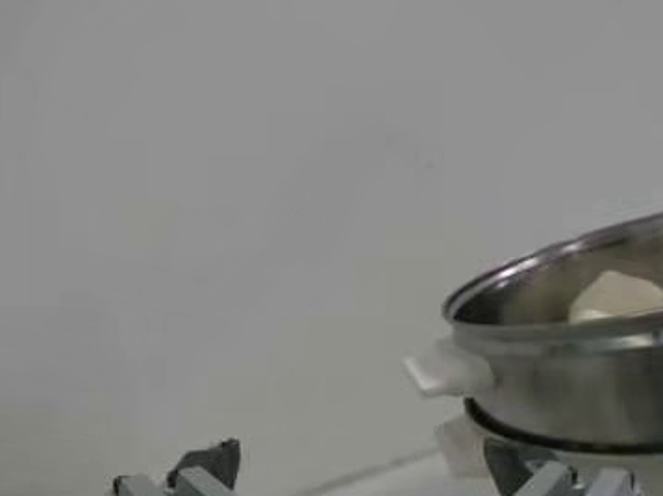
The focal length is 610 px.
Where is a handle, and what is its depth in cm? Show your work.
Pixel: (450, 371)
Edge pixels: (417, 388), (479, 357)
Size in pixels = sqrt((479 - 417)^2 + (388 - 357)^2) = 69 px
Actual size: about 4.3 cm
Depth = focal length * actual size / size in pixels = 610 * 4.3 / 69 = 38.0 cm
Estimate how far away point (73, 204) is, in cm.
66.3
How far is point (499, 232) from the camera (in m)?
0.707
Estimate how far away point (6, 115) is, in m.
0.643
